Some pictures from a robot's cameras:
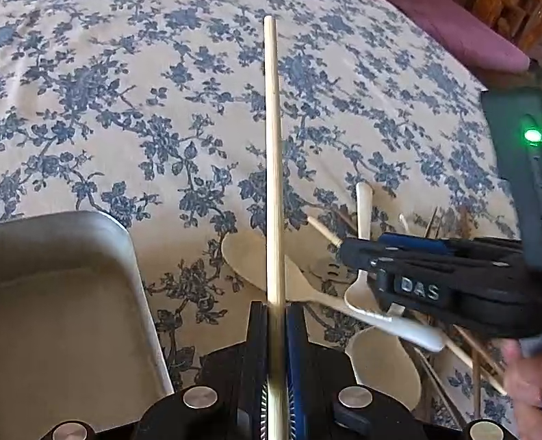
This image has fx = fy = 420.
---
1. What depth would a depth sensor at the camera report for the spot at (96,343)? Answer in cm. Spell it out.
twenty-two centimetres
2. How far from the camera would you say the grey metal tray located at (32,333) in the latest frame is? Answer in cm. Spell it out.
twenty-one centimetres
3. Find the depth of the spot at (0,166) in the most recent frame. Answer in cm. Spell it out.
twenty-eight centimetres
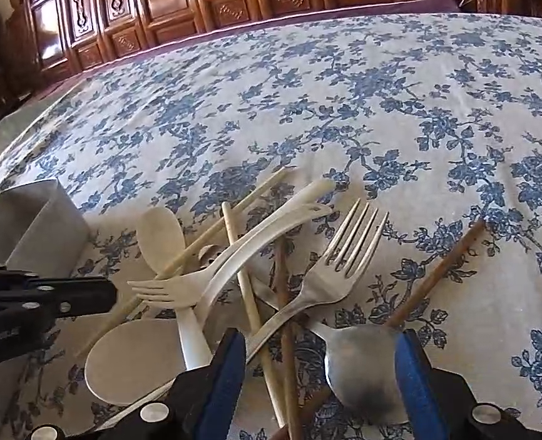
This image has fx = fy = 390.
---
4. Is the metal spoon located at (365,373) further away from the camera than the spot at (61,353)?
no
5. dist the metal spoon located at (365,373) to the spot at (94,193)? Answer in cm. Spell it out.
thirty-one centimetres
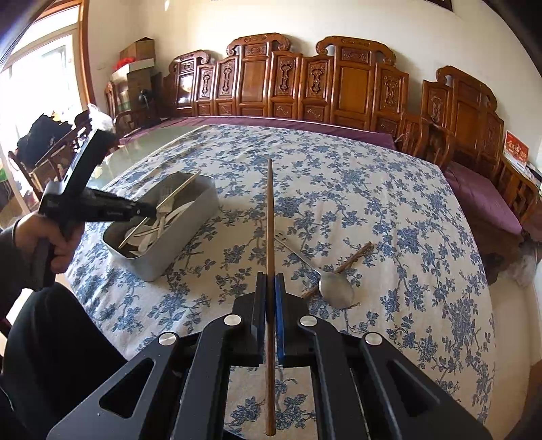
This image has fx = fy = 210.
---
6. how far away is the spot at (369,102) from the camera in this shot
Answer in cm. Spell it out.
one hundred one centimetres
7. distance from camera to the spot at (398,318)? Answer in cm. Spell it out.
twenty-one centimetres
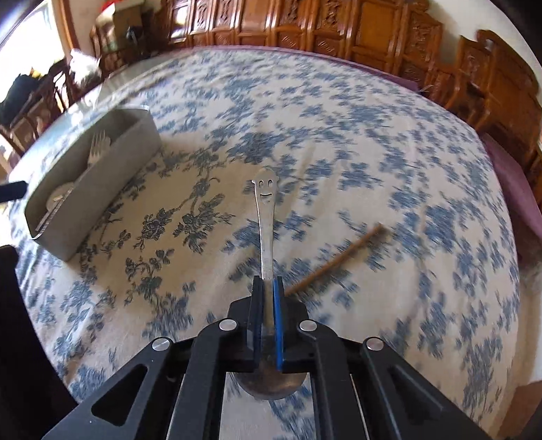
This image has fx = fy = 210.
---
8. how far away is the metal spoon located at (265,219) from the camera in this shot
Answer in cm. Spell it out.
fifteen centimetres
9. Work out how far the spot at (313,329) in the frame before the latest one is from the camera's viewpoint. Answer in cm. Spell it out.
seven centimetres
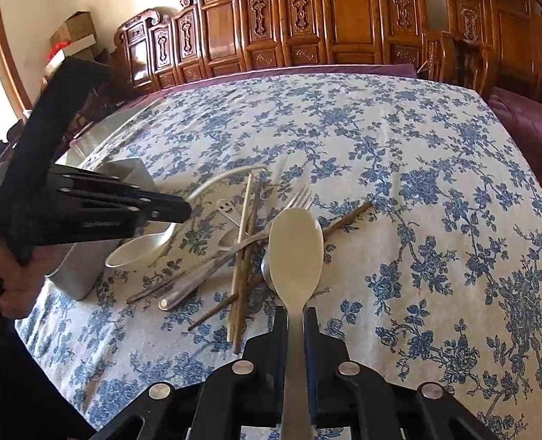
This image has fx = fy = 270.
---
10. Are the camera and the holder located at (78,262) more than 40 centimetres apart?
no
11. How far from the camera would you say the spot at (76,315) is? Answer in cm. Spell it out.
twenty-four centimetres
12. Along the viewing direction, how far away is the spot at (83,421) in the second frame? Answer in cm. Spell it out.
eighteen centimetres
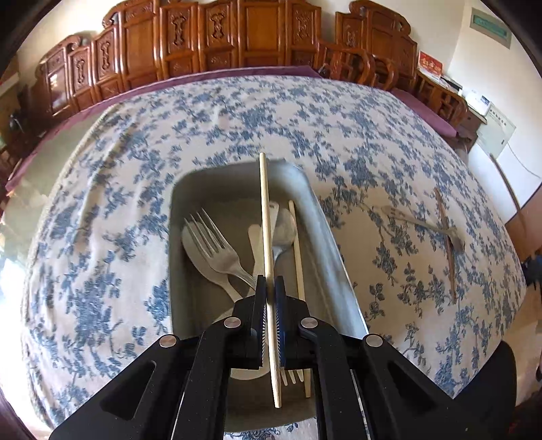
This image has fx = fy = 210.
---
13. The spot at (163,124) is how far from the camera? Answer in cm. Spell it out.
thirty-three centimetres
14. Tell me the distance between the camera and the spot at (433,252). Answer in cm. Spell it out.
twenty-one centimetres
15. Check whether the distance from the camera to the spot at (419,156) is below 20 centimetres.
no
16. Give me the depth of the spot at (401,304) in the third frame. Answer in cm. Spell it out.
twenty-two centimetres
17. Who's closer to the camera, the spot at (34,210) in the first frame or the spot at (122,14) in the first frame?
the spot at (34,210) in the first frame
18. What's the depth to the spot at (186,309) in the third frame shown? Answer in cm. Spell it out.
twenty-three centimetres
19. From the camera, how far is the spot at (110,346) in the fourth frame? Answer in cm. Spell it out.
twelve centimetres
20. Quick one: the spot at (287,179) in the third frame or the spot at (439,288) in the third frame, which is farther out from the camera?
the spot at (287,179) in the third frame
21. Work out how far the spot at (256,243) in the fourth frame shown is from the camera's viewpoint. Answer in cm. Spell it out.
seventeen centimetres
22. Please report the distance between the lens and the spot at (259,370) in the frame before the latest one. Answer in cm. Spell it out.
eight centimetres
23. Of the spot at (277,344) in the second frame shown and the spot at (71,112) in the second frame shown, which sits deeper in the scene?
the spot at (71,112) in the second frame shown
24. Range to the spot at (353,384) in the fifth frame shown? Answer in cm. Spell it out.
six centimetres
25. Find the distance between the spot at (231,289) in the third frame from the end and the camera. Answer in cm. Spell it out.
fifteen centimetres
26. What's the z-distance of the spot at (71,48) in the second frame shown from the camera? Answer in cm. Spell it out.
one hundred forty-nine centimetres
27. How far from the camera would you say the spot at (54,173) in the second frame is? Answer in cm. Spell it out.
forty-four centimetres
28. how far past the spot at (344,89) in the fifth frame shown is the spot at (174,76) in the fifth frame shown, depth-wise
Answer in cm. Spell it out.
ninety-seven centimetres
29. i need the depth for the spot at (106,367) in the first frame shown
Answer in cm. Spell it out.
twenty-one centimetres
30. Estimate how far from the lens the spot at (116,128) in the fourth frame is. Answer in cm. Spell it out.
twenty-five centimetres
